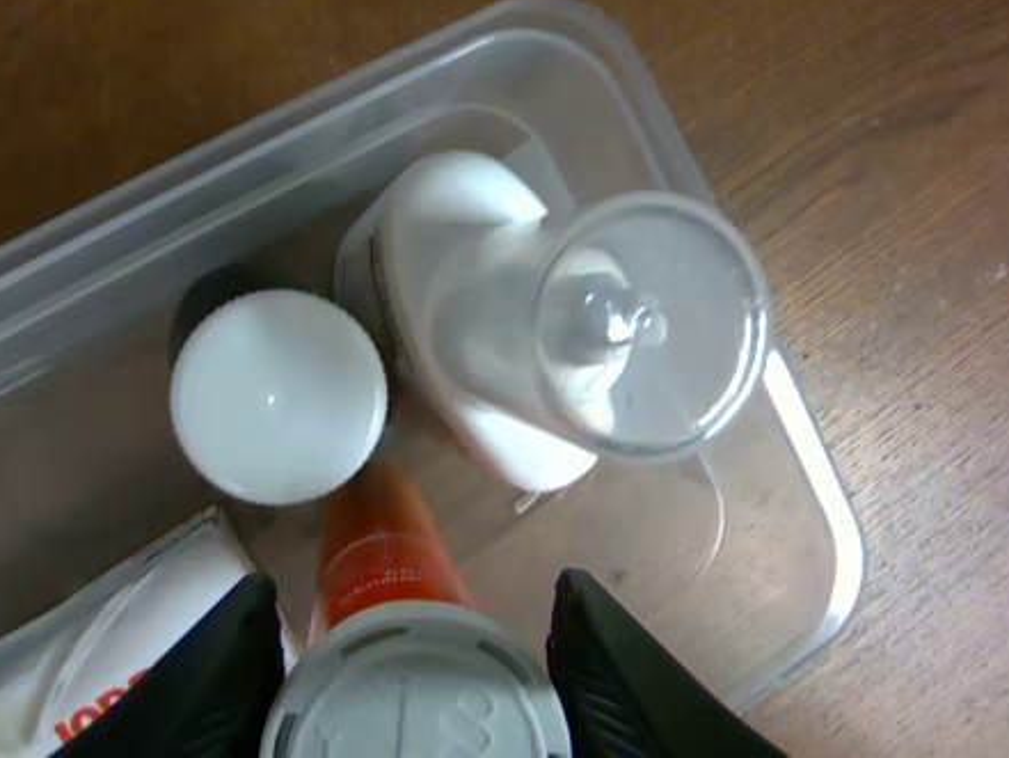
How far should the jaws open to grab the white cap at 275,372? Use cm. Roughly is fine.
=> Maybe 3 cm.
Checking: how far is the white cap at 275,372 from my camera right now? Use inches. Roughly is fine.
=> 4 in, roughly.
